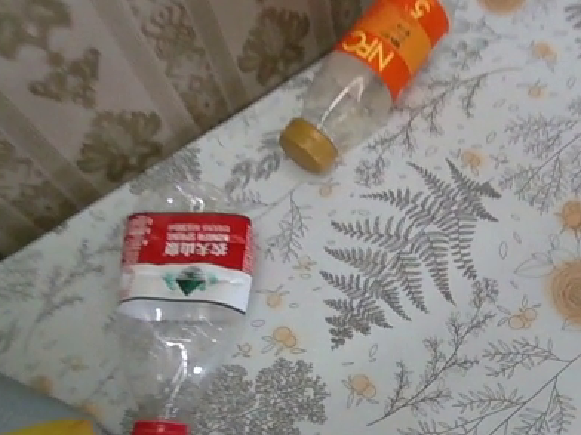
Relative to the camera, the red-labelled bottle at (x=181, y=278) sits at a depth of 36.3 centimetres.
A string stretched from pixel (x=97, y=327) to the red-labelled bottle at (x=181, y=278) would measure 8.5 centimetres.
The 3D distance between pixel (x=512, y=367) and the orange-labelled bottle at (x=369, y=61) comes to 22.2 centimetres.
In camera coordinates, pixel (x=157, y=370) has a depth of 38.1 centimetres.
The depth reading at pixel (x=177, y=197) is 44.0 centimetres.
